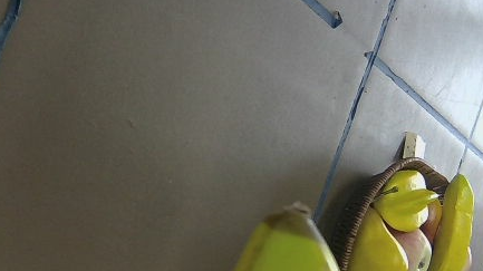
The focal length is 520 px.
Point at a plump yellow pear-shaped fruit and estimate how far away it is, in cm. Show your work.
Pixel: (377, 269)
Edges: (354, 246), (407, 262)
Apparent span = sqrt((407 - 354)^2 + (262 - 246)^2) = 55 px
Actual span ≈ 6.3 cm
Depth = focal length * actual span / apparent span = 520 * 6.3 / 55 = 59.6 cm
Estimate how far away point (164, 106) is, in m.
0.387
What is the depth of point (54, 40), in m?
0.313
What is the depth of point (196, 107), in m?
0.411
